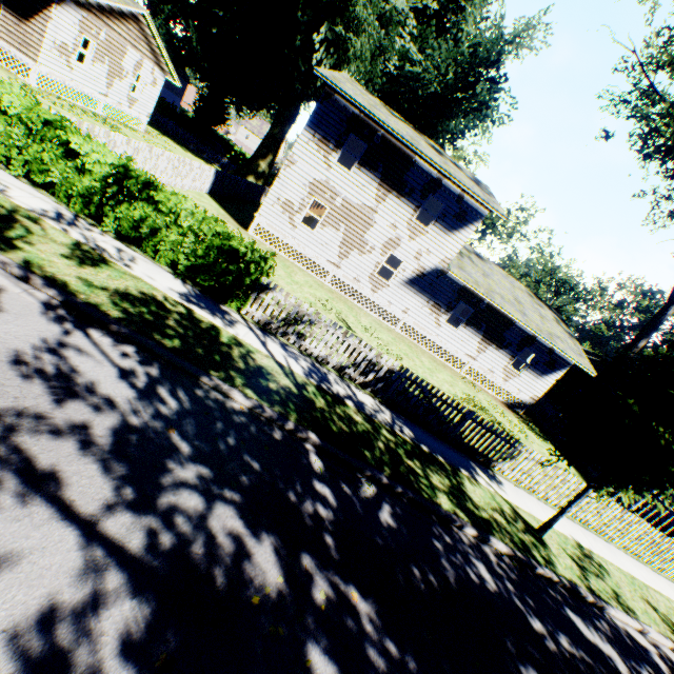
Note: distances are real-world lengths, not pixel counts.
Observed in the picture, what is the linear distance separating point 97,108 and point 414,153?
20889 millimetres

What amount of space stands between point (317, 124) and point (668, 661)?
21.7m

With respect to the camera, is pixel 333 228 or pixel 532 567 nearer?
pixel 532 567

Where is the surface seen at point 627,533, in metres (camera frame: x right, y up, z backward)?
(9.98, -6.76, -11.59)

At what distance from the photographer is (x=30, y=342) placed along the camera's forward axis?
185 inches

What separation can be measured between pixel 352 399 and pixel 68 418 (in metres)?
6.06

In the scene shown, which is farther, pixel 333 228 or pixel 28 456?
pixel 333 228

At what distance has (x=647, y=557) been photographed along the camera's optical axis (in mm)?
11891

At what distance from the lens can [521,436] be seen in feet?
55.6

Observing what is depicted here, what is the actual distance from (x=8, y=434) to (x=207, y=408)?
8.11ft

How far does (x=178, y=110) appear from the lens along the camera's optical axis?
6962cm

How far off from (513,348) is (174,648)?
831 inches

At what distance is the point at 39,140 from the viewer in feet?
26.7

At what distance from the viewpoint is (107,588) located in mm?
3033

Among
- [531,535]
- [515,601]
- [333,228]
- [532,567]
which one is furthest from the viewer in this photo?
[333,228]

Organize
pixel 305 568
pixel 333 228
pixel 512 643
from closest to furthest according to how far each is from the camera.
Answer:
pixel 305 568 < pixel 512 643 < pixel 333 228

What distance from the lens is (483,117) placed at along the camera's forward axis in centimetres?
3294

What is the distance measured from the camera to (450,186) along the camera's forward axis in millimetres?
17391

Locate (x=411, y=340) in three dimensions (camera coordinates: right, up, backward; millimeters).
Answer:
(4482, -223, -20344)

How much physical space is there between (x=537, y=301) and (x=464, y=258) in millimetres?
7032

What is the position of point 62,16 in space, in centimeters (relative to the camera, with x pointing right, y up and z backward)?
(-1374, 1606, -1688)

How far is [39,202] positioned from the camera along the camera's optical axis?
7.81m

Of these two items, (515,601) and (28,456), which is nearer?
(28,456)
